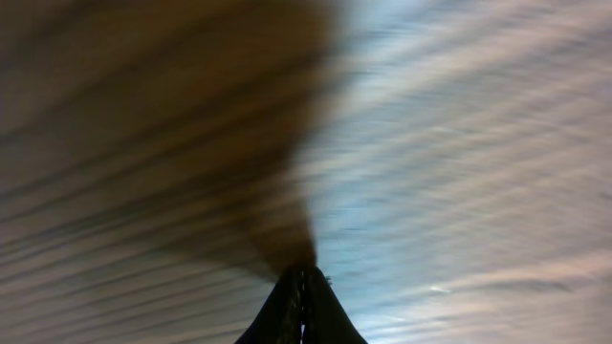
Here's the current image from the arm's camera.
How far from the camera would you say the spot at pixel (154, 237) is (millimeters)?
The distance between the lens and the spot at pixel (154, 237) is 85 millimeters.
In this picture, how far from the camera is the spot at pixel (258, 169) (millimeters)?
From where the picture was taken, the spot at pixel (258, 169) is about 79 millimeters away.
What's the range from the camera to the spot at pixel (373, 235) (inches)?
Relative to the camera, the spot at pixel (373, 235) sits at a depth of 3.6 inches.
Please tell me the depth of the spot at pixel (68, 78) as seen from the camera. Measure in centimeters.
The distance from the camera to the spot at pixel (68, 78) is 6.5 centimeters.
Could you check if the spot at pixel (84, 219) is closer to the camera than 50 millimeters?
No.
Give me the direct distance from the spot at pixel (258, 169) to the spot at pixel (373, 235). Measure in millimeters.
The distance of the spot at pixel (258, 169) from the spot at pixel (373, 235) is about 40 millimeters.
